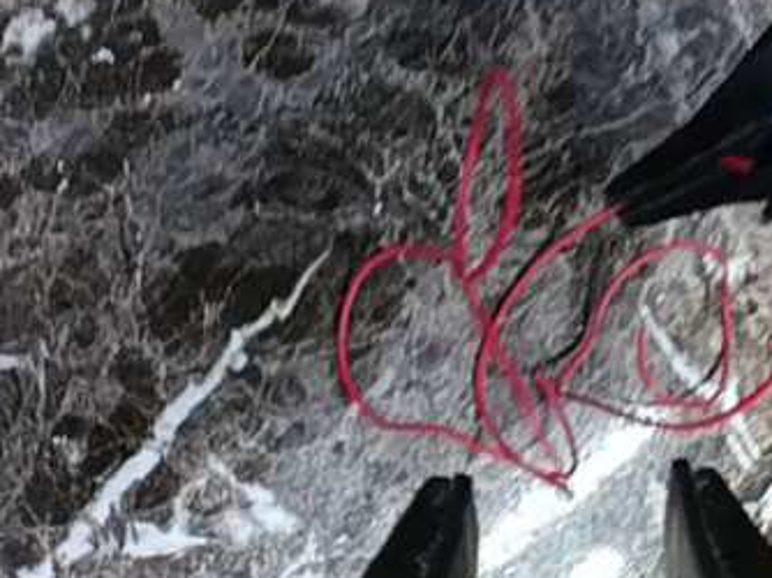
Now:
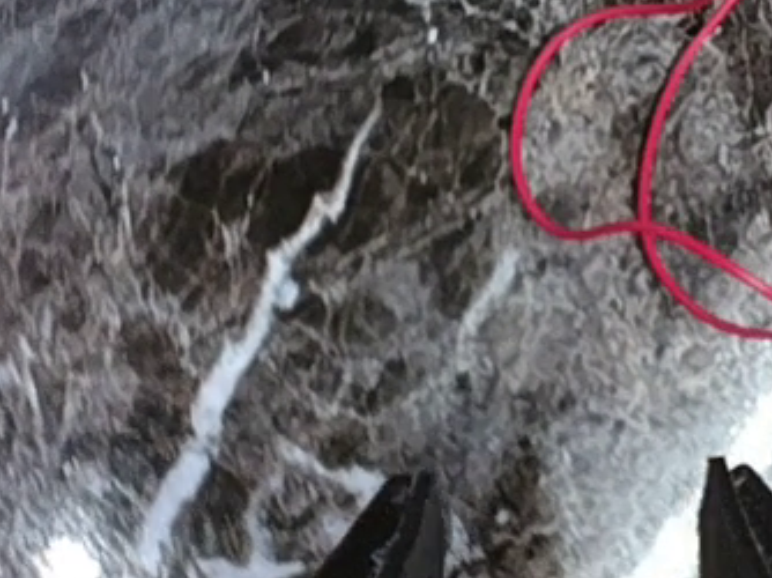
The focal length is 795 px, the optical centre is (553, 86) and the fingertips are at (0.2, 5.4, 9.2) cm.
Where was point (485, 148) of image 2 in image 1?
[392, 297]
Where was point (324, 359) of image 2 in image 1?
[253, 410]
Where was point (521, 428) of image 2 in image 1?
[368, 486]
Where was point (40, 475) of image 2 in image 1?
[34, 439]
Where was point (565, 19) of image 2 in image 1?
[470, 220]
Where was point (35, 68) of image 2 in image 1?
[89, 144]
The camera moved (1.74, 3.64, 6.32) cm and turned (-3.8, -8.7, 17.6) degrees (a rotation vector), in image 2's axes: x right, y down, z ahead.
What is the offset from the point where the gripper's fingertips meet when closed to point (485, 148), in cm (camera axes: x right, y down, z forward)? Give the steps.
In image 1: (392, 297)
Lens distortion: too large to triangulate
Depth by eye: about 14.4 cm
Right of the camera = (x - centre x) * depth / focal length = (485 - 553) * 14.4 / 795 = -1.2 cm
Down from the camera = (y - centre y) * depth / focal length = (148 - 86) * 14.4 / 795 = 1.1 cm
Offset = (right, down, depth) - fingertips = (-1.2, 1.1, 14.4) - (0.2, 5.4, 9.2) = (-1.4, -4.3, 5.2) cm
Between the fingers? no
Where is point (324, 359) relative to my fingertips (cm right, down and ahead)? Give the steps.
In image 1: (253, 410)
Lens distortion: large, but it has little effect on this depth
Corrected for the turn = (253, 410) rotated by (3.8, 8.7, -17.6) degrees = (484, 393)
Shift in x = 484 - 324 = 160 px
Pixels from centre = 484 - 553 = -69 px
Depth = (focal length * move right - pixels from centre * move ahead) / shift = (795 * 1.74 - (-69) * 6.32) / 160 = (1383.3 - (-436.08)) / 160 = 1819.38 / 160 = 11.4 cm
Right of the camera: about -3.5 cm
Down from the camera: about 4.2 cm
Offset = (right, down, depth) - fingertips = (-3.5, 4.2, 11.4) - (0.2, 5.4, 9.2) = (-3.7, -1.2, 2.2) cm
Between the fingers? no
